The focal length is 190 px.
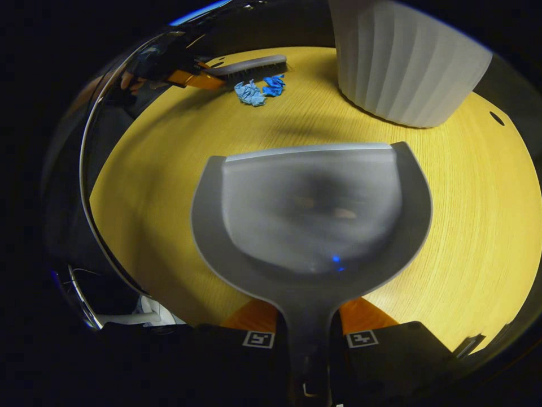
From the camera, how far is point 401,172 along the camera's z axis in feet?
0.451

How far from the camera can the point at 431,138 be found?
0.494ft

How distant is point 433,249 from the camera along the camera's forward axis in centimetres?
11.5

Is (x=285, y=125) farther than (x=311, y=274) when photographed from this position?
Yes

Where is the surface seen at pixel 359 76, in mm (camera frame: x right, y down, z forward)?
(90, -168, 139)

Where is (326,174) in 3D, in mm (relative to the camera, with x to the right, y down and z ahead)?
(52, -32, 166)

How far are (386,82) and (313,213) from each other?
178 mm

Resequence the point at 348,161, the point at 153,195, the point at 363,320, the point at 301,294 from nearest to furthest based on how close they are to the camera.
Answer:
the point at 363,320
the point at 301,294
the point at 348,161
the point at 153,195

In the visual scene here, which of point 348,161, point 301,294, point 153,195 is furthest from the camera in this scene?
point 153,195

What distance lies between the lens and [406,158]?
0.130 meters

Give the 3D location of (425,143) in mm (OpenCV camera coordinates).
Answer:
(187, -89, 151)

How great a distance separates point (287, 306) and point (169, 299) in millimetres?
184

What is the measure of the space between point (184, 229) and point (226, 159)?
0.107 meters

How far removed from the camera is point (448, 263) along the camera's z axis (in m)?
0.103

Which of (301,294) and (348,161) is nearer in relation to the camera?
(301,294)

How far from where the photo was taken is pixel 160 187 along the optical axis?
0.792 ft

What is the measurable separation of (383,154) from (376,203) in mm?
59

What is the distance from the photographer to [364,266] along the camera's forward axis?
0.407 ft

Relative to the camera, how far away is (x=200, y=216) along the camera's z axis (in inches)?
6.24

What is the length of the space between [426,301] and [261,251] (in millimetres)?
175

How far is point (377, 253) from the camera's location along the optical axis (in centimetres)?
12.6

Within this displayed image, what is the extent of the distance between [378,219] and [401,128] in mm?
149
